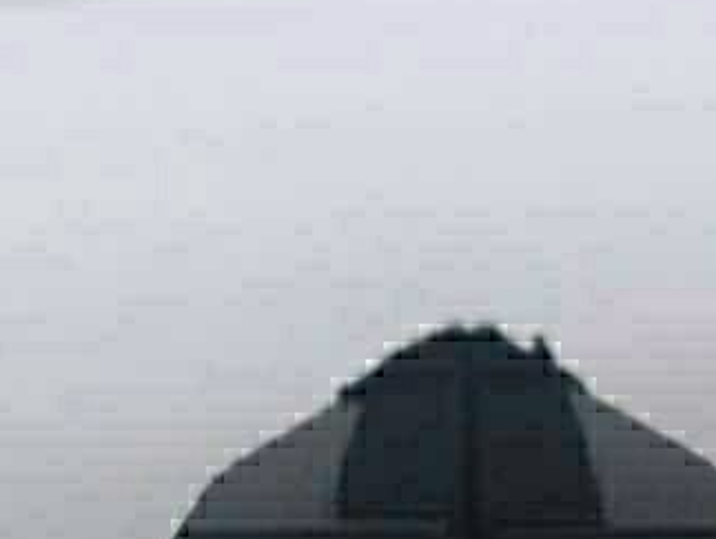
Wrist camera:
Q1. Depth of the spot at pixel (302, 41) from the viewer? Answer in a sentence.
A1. Measured from the camera, the spot at pixel (302, 41) is 72.6 cm away.

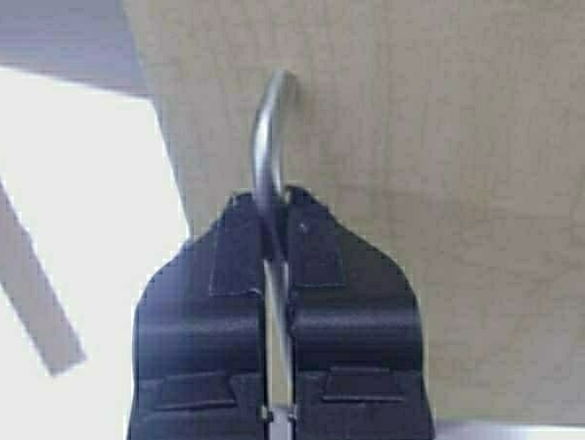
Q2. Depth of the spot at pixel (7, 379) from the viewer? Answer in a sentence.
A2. Measured from the camera, the spot at pixel (7, 379) is 60.5 cm away.

